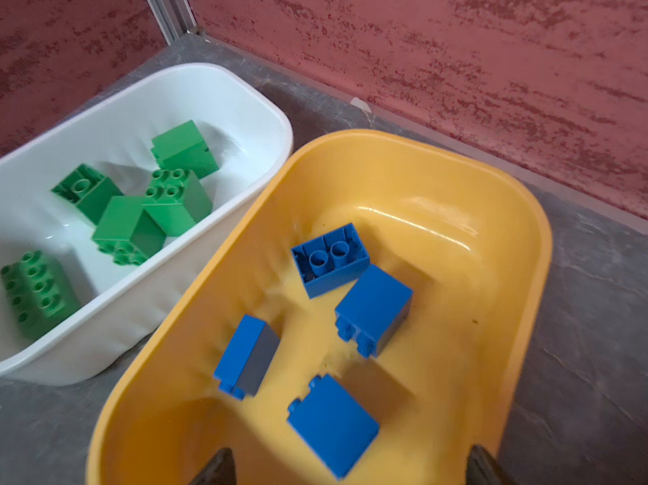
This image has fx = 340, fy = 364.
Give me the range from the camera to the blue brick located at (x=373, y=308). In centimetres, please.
20.3
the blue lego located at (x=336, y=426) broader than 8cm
No.
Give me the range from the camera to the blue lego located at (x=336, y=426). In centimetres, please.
17.5
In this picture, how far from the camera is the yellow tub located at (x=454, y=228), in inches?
9.8
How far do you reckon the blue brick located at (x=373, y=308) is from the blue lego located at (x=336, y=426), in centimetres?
6.5
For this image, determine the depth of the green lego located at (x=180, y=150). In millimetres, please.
284
